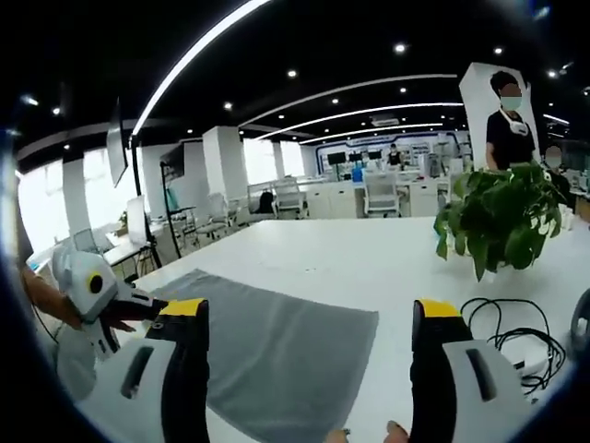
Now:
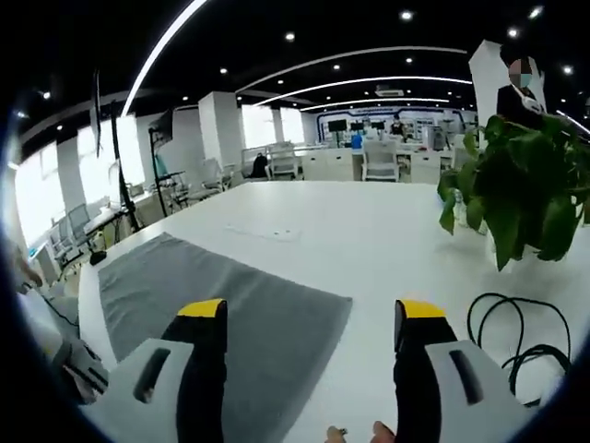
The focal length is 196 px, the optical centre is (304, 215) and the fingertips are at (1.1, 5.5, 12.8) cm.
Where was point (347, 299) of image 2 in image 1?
[374, 313]
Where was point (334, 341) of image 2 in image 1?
[368, 347]
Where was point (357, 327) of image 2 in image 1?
[383, 337]
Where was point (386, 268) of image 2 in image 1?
[398, 289]
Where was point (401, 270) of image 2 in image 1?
[409, 290]
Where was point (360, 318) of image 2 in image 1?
[385, 329]
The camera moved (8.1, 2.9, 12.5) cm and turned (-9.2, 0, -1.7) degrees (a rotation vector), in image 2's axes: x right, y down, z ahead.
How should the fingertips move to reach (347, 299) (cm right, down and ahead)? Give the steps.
Match in image 1: (374, 313)
Lens distortion: too large to triangulate
Estimated depth ~ 27.4 cm
Right of the camera ~ 6.5 cm
Down from the camera ~ 12.8 cm
Offset = (right, down, depth) - fingertips = (6.5, 12.8, 27.4) - (1.1, 5.5, 12.8) = (5.4, 7.3, 14.6) cm
Would the fingertips close on that exact spot? no
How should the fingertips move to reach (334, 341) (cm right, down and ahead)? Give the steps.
Match in image 1: (368, 347)
Lens distortion: too large to triangulate
Estimated depth ~ 20.9 cm
Right of the camera ~ 3.7 cm
Down from the camera ~ 15.9 cm
Offset = (right, down, depth) - fingertips = (3.7, 15.9, 20.9) - (1.1, 5.5, 12.8) = (2.6, 10.4, 8.1) cm
Would the fingertips close on that exact spot? no
